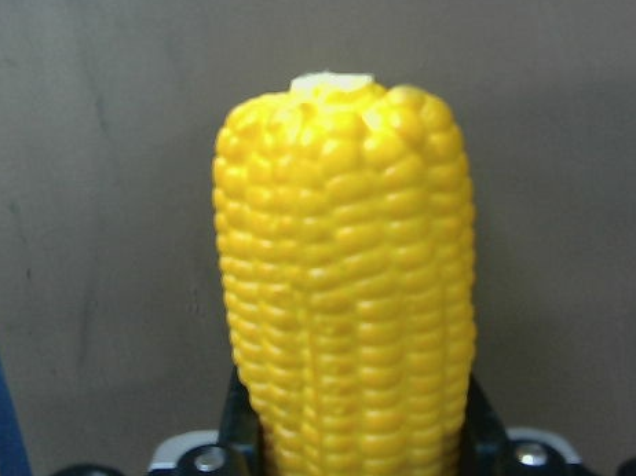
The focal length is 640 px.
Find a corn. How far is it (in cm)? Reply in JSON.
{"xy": [343, 193], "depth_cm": 10.8}
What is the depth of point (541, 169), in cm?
14.9
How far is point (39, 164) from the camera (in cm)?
16.1
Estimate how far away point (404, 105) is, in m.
0.113
